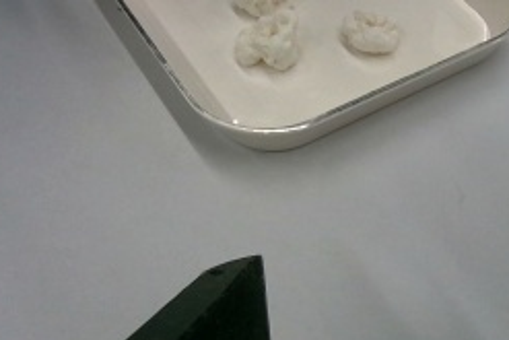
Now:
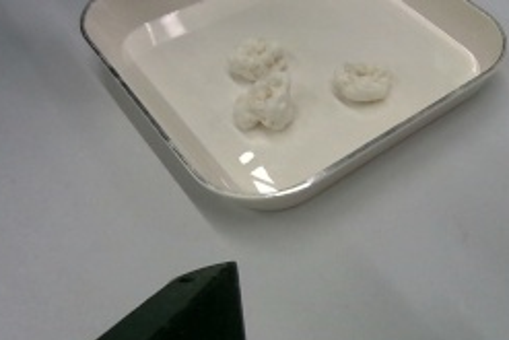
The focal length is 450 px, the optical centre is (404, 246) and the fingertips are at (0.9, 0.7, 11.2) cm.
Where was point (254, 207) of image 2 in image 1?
[248, 144]
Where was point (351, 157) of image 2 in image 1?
[353, 104]
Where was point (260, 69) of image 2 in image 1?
[266, 5]
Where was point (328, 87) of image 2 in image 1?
[335, 34]
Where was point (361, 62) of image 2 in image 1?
[372, 12]
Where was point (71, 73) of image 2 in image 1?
out of view
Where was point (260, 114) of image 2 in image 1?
[263, 50]
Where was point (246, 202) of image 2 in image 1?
[240, 137]
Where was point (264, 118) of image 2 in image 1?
[267, 55]
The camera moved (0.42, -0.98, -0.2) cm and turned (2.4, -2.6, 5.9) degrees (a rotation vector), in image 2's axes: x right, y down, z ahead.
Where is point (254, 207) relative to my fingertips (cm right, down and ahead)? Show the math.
Same point in image 1: (248, 144)
Lens distortion: small
With the camera's turn undone = (248, 144) rotated by (-2.4, 2.6, -5.9) degrees = (263, 180)
Shift in y = 180 - 207 = -27 px
Pixels from centre = 180 - 246 = -66 px
Depth = (focal length * move down - pixels from centre * move ahead) / shift = (450 * (-0.98) - (-66) * (-0.2)) / (-27) = (-441 - 13.2) / (-27) = -454.2 / (-27) = 16.8 cm
Right of the camera = (x - centre x) * depth / focal length = (254 - 404) * 16.8 / 450 = -5.6 cm
Down from the camera = (y - centre y) * depth / focal length = (207 - 246) * 16.8 / 450 = -1.5 cm
From the fingertips = (right, down, depth) - fingertips = (-5.6, -1.5, 16.8) - (0.9, 0.7, 11.2) = (-6.5, -2.2, 5.6) cm
Between the fingers? no
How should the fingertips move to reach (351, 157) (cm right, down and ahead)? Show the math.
Same point in image 1: (353, 104)
Lens distortion: small
With the camera's turn undone = (353, 104) rotated by (-2.4, 2.6, -5.9) degrees = (361, 130)
Shift in y = 130 - 157 = -27 px
Pixels from centre = 130 - 246 = -116 px
Depth = (focal length * move down - pixels from centre * move ahead) / shift = (450 * (-0.98) - (-116) * (-0.2)) / (-27) = (-441 - 23.2) / (-27) = -464.2 / (-27) = 17.2 cm
Right of the camera = (x - centre x) * depth / focal length = (351 - 404) * 17.2 / 450 = -2.0 cm
Down from the camera = (y - centre y) * depth / focal length = (157 - 246) * 17.2 / 450 = -3.4 cm
From the fingertips = (right, down, depth) - fingertips = (-2.0, -3.4, 17.2) - (0.9, 0.7, 11.2) = (-2.9, -4.1, 6.0) cm
Between the fingers? no
